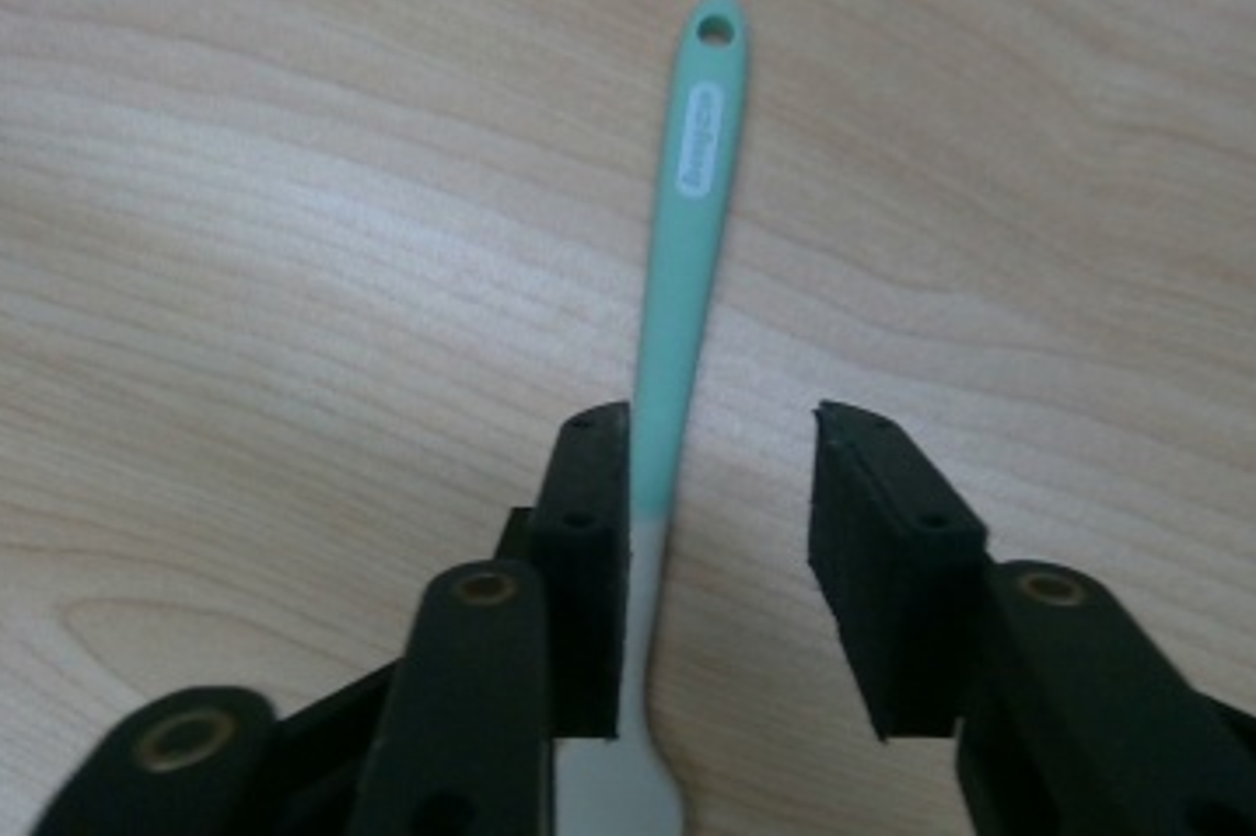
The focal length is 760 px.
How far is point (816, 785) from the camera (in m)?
0.150
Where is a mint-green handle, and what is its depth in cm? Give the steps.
Location: (704, 110)
Edge pixels: (653, 250), (715, 260)
Size in pixels = √((715 - 653)² + (260 - 250)²) = 63 px
True size ≈ 1.3 cm
Depth = focal length · true size / size in pixels = 760 · 1.3 / 63 = 15.7 cm
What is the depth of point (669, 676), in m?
0.151
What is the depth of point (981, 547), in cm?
7.3
